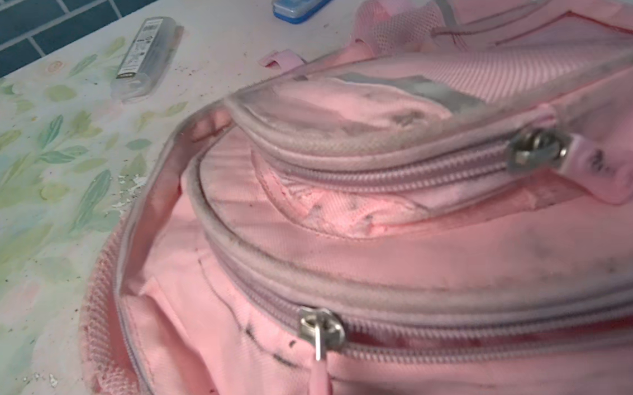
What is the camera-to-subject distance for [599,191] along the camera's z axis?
0.365 feet

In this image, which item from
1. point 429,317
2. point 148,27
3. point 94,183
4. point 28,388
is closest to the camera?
point 429,317

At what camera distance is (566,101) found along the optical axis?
0.113 metres

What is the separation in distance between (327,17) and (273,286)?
1.414 feet

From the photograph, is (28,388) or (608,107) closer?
(608,107)

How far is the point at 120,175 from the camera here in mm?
371

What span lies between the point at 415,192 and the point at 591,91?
60 millimetres

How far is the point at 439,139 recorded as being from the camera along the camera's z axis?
0.358 feet

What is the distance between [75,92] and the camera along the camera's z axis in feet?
1.533

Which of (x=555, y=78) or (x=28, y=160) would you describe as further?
(x=28, y=160)

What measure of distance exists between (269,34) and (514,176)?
0.419 m

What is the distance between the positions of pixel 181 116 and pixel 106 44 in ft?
0.696

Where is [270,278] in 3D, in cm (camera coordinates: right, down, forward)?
(-1.4, 2.4, 11.7)

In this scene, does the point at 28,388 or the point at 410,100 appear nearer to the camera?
the point at 410,100

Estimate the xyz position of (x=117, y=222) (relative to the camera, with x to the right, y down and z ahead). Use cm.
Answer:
(-17.8, 2.2, 33.8)

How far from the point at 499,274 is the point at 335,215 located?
5.2 cm

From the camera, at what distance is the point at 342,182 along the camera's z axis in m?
0.127

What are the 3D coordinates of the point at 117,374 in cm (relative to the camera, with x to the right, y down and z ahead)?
(-9.0, 7.6, 16.7)

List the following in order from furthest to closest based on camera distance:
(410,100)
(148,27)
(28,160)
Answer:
(148,27)
(28,160)
(410,100)

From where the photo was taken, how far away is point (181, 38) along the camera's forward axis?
50.0cm

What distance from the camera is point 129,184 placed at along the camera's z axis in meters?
0.362

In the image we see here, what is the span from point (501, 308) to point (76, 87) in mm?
530

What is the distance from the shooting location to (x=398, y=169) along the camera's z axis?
0.380 ft
